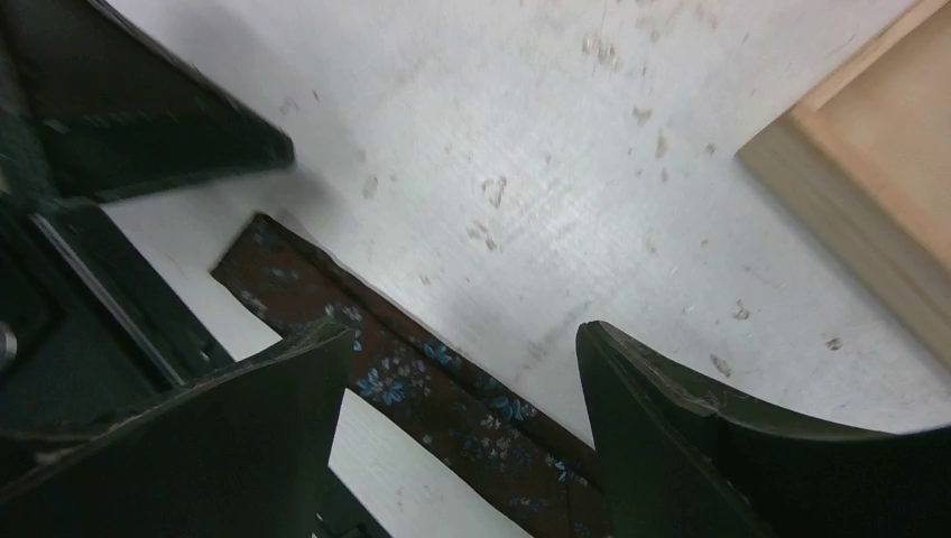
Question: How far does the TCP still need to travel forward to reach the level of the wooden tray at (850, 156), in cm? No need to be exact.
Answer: 5 cm.

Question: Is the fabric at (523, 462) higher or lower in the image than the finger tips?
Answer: Lower.

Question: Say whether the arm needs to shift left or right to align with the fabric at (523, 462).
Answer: Right.

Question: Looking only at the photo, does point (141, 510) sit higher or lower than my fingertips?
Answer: Lower.

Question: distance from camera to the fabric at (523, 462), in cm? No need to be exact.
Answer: 20 cm.

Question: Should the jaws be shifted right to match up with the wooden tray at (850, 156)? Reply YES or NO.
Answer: YES.

